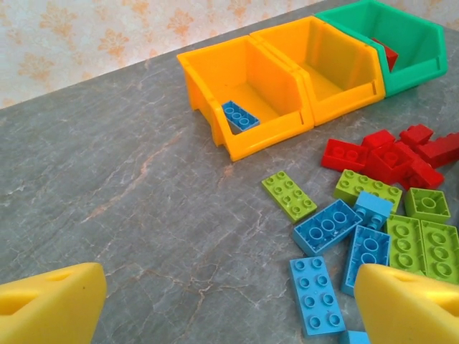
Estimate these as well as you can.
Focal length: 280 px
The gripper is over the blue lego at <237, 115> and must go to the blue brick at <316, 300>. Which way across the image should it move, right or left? right
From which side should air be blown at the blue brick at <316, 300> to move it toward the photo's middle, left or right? right
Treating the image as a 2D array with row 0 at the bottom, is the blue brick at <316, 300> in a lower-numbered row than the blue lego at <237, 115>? yes
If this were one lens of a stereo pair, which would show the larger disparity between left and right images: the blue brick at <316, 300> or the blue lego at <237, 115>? the blue brick
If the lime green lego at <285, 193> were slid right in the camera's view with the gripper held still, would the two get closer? no
